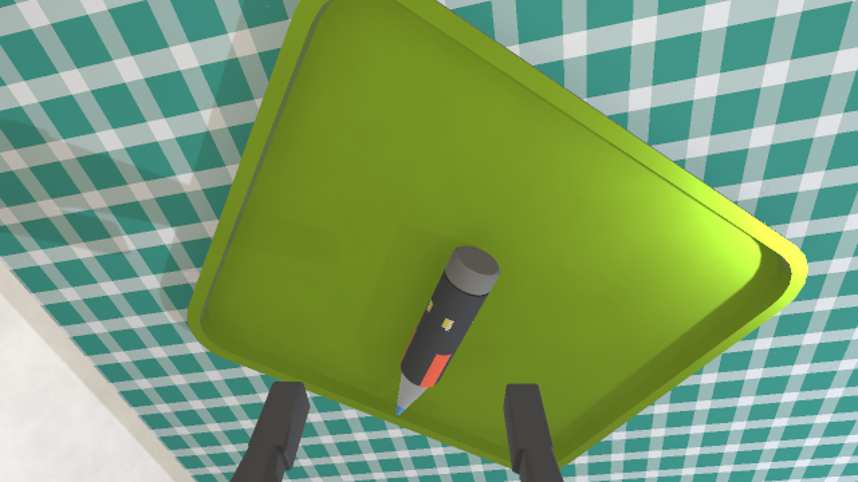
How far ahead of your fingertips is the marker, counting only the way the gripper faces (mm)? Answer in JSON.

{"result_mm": 30}

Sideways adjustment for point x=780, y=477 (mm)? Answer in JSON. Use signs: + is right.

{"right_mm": 205}

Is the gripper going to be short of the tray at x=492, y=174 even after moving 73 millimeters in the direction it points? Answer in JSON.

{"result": false}

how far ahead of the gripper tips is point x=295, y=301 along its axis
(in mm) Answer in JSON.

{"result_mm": 49}

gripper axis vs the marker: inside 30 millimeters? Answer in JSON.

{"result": true}

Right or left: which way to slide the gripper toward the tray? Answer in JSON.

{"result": "right"}

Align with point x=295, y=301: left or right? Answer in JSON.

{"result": "left"}

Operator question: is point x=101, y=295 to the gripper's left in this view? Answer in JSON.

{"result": true}

